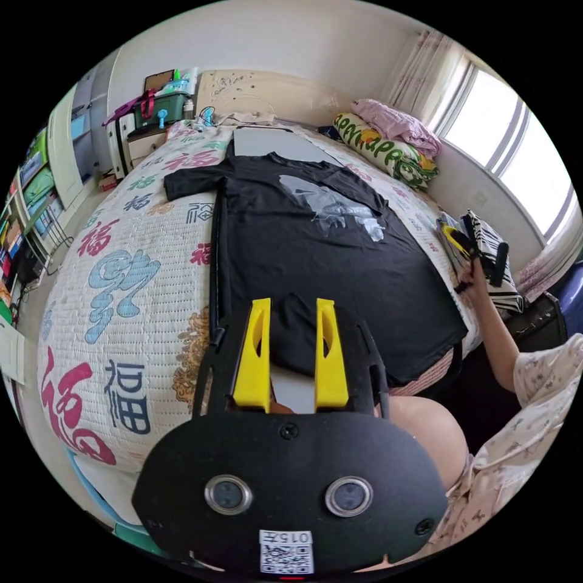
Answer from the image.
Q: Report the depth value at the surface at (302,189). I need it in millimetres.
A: About 439 mm.
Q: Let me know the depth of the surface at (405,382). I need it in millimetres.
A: About 226 mm.
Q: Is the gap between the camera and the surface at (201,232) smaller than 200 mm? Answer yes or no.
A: No.
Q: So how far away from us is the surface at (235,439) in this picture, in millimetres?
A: About 42 mm.
